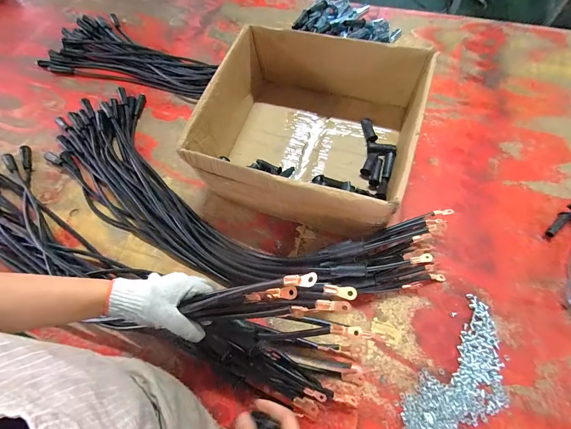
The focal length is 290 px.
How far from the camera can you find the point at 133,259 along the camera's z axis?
23.97 inches

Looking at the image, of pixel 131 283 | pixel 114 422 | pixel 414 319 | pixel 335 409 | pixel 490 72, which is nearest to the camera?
pixel 114 422

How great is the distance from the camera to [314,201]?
0.489 m

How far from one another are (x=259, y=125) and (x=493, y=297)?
2.022 ft

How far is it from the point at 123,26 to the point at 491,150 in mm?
1237

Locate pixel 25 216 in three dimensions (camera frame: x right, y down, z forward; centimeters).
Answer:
(-60.8, 0.5, 67.2)

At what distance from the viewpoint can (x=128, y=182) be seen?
0.678 m

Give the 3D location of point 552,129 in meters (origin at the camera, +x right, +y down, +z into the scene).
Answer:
(0.634, -0.201, 0.671)

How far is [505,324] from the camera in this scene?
19.56 inches

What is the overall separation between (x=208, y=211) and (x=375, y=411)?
1.610 feet

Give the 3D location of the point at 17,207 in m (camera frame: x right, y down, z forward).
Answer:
(-0.634, -0.016, 0.681)

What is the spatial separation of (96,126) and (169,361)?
61.4 centimetres

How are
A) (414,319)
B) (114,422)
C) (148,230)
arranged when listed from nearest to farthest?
(114,422)
(414,319)
(148,230)

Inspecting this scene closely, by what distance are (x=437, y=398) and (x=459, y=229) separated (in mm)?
320

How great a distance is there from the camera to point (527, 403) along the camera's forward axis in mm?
442

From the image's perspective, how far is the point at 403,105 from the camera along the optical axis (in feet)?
2.226

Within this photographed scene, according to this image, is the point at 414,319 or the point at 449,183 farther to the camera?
the point at 449,183

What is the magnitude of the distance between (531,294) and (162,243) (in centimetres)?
72.4

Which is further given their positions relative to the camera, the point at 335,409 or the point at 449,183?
the point at 449,183

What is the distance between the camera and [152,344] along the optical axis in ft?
1.693

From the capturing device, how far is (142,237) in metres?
0.632

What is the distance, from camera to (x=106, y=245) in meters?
0.630

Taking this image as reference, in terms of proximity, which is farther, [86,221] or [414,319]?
[86,221]
